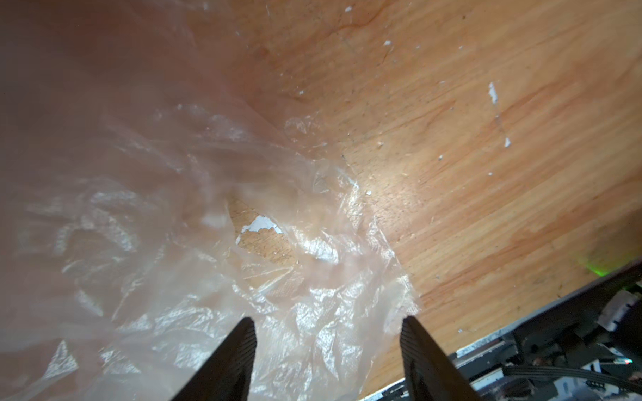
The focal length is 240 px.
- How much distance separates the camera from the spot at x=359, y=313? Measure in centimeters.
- around 18.4 centimeters
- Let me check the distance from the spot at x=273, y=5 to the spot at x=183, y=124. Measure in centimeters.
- around 7.7 centimeters
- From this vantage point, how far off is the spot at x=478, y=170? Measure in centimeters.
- around 16.0 centimeters
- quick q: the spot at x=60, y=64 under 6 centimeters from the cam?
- no
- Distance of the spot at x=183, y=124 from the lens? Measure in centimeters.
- around 13.6 centimeters
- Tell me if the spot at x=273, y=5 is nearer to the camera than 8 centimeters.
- no
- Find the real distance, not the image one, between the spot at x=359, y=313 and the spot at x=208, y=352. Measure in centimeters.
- around 11.8 centimeters
